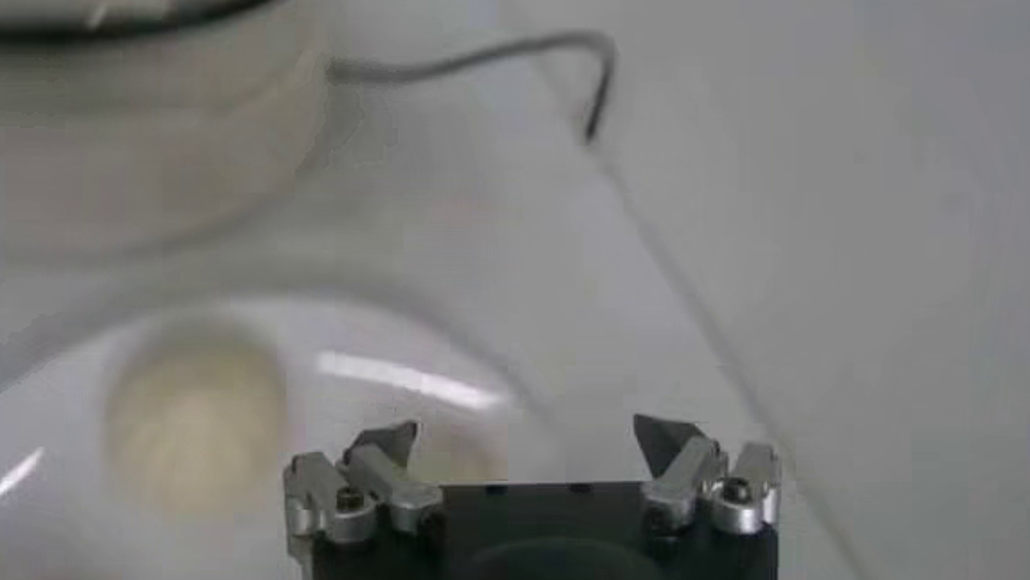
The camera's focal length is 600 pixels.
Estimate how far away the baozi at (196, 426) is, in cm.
30.8
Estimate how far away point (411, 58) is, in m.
0.517
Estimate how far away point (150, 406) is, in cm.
29.7
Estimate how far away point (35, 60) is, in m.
0.211
